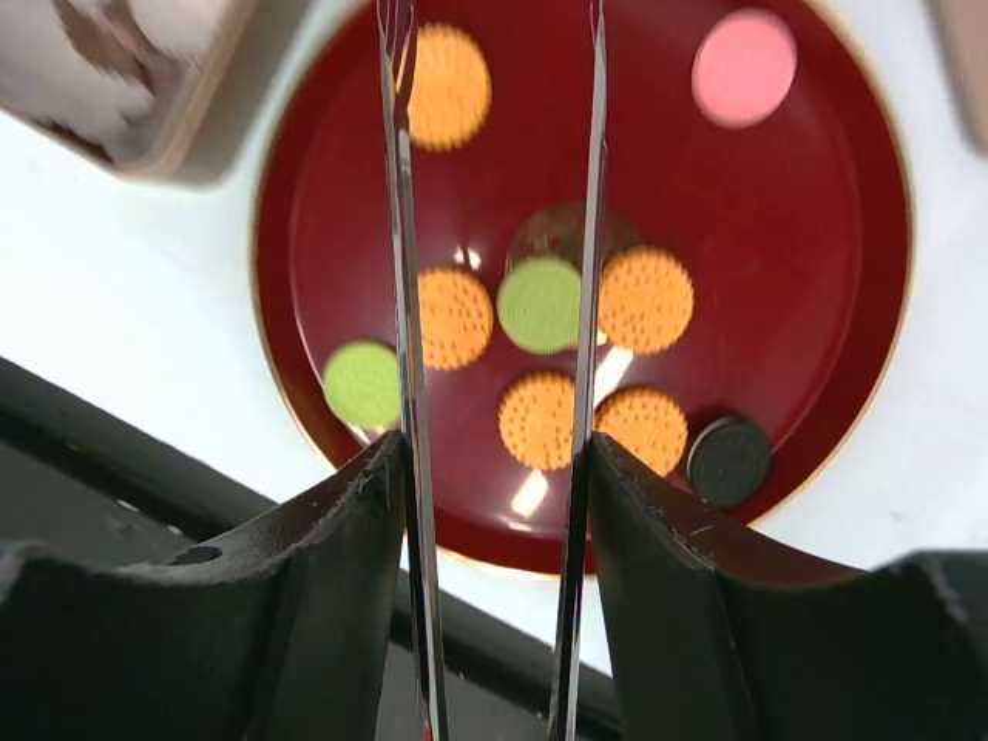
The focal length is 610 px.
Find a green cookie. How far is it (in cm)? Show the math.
Pixel: (541, 303)
Edge pixels: (539, 257), (539, 354)
Size in pixels = 354 - 257 = 97 px
True size ≈ 4.6 cm
Distance from the camera = focal length · true size / size in pixels = 610 · 4.6 / 97 = 28.9 cm
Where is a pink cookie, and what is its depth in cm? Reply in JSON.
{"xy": [744, 65], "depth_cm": 27.0}
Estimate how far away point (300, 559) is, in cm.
7.3
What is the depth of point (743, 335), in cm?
30.2
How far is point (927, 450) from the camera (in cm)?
31.7
